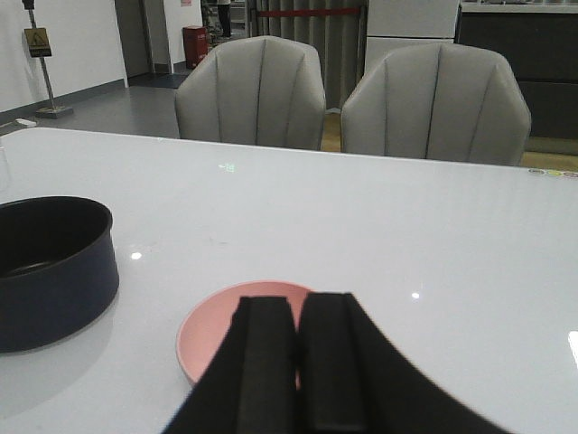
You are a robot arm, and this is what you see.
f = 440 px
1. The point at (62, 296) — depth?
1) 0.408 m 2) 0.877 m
1) 0.408 m
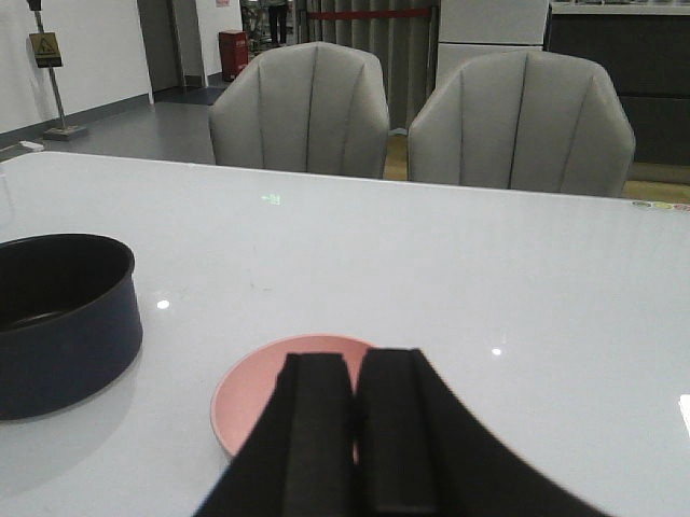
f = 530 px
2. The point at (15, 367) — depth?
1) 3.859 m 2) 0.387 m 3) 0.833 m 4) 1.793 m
2) 0.387 m
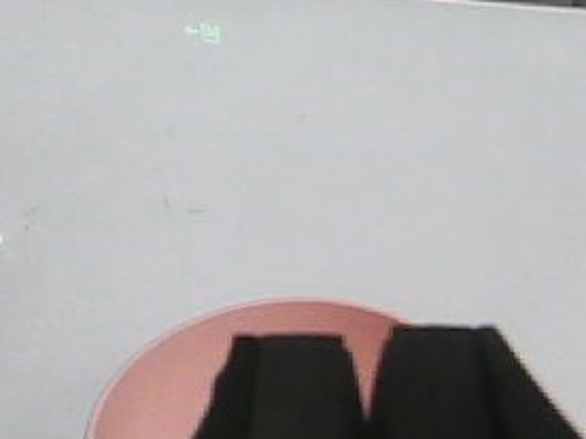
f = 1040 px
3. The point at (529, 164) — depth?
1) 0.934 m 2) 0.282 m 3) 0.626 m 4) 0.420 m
3) 0.626 m
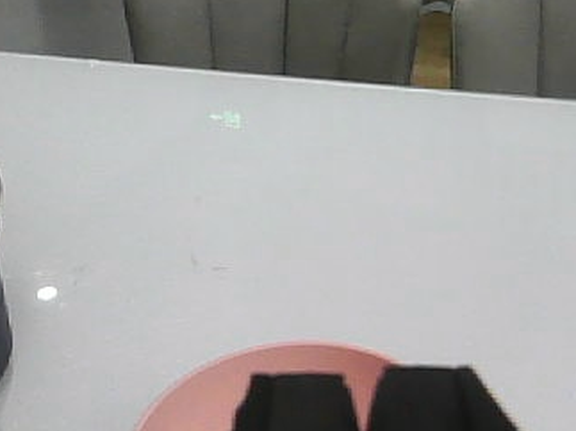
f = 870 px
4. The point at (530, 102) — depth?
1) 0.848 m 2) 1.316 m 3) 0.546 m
1) 0.848 m
